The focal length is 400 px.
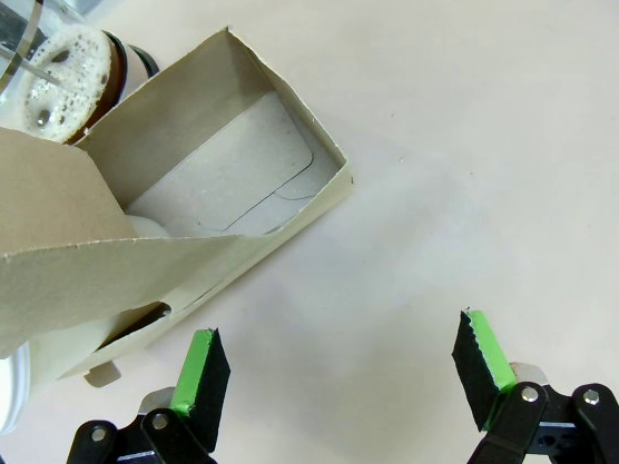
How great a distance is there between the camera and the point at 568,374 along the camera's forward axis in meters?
0.213

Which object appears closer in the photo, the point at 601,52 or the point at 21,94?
the point at 21,94

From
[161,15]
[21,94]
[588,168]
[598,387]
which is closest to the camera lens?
[598,387]

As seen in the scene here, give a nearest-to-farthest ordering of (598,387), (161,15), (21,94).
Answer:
(598,387) → (21,94) → (161,15)

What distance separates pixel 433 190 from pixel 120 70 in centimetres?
19.4

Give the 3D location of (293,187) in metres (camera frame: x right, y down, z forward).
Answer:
(-0.010, -0.028, 0.250)

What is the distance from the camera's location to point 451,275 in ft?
0.757

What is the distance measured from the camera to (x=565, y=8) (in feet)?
0.735

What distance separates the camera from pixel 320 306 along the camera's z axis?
0.243 meters

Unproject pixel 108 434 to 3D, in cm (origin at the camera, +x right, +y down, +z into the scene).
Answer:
(-5.1, 5.1, 8.4)

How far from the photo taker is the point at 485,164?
9.08 inches

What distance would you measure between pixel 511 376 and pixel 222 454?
0.225m

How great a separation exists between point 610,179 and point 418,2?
17.9 centimetres

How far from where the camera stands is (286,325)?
0.246 meters

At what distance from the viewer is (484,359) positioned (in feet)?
0.346

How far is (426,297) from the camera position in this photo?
0.232 meters

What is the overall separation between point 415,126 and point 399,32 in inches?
2.70

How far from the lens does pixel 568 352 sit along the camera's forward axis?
8.43 inches

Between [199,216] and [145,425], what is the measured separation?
0.184m

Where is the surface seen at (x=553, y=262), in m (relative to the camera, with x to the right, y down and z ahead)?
(0.152, 0.019, 0.220)

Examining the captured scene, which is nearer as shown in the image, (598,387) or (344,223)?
(598,387)

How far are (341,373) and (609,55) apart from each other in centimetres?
29.7
